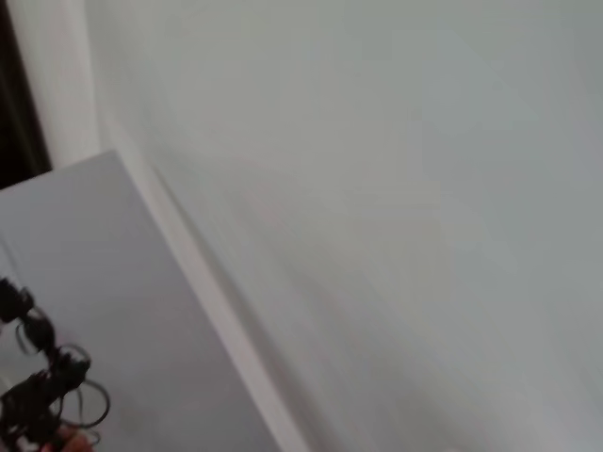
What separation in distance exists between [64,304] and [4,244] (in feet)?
0.982

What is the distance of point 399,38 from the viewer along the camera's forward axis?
1.900 feet

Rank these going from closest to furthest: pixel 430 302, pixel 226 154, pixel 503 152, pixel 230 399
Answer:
pixel 503 152, pixel 430 302, pixel 226 154, pixel 230 399

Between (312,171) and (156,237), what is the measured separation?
120.9cm

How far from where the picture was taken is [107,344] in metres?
1.793

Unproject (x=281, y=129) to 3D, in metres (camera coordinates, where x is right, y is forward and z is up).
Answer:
(-0.041, 0.878, 0.151)

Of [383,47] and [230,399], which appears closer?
[383,47]

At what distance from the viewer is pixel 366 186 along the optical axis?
0.747 metres

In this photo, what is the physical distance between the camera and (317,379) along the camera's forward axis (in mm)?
1210

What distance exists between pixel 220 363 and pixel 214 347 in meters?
0.054

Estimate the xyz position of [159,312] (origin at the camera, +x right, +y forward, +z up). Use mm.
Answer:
(-477, 1840, -273)

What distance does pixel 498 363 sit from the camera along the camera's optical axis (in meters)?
0.673

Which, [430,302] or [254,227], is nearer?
[430,302]

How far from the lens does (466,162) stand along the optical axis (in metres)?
0.576

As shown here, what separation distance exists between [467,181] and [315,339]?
617 mm

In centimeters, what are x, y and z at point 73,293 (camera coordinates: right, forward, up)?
(-75.2, 184.9, -21.2)

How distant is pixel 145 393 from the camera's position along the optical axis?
5.721 feet

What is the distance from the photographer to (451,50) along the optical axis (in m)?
0.530

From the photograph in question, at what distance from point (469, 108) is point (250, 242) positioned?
2.380ft

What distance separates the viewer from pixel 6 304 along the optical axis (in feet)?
5.219

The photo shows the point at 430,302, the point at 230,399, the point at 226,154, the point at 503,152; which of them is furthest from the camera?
the point at 230,399

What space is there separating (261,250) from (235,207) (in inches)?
4.32

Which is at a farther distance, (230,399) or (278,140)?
(230,399)
